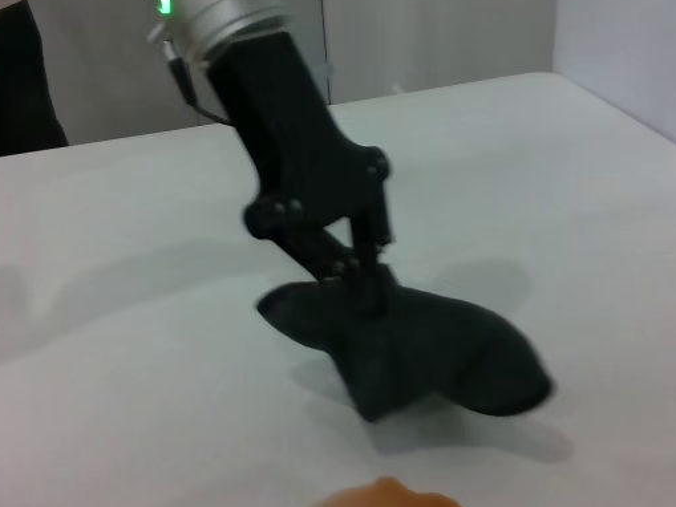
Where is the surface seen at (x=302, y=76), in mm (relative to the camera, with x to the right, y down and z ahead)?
(-16, -80, 363)

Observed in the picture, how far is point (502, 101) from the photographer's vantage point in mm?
755

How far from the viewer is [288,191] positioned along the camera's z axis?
1.185 ft

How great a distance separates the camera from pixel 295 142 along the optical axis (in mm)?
361

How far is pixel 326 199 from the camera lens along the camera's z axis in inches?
14.37

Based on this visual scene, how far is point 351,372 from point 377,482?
0.054 m

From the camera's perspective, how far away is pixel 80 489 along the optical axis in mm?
401

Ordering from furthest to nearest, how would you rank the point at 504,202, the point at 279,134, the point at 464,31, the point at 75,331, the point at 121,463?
the point at 464,31 → the point at 504,202 → the point at 75,331 → the point at 121,463 → the point at 279,134

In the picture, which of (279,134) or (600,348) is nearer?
(279,134)

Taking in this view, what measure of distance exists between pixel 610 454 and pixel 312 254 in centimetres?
17.4

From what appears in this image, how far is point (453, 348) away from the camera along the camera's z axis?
0.373 metres

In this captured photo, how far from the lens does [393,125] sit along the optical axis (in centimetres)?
73.0

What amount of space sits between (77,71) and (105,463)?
134.6cm

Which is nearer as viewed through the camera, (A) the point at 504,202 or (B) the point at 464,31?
(A) the point at 504,202

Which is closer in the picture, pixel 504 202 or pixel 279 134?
pixel 279 134

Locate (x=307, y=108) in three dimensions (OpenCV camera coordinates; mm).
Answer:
(-14, -66, 363)

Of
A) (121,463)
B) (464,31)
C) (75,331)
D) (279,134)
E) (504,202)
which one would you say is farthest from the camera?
(464,31)

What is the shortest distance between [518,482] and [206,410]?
0.170 m

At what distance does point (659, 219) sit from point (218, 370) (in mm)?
323

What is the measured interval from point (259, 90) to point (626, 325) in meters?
0.261

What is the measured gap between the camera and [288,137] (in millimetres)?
360

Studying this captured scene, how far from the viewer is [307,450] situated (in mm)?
409

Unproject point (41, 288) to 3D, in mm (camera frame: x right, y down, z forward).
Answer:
(-204, 24, 556)
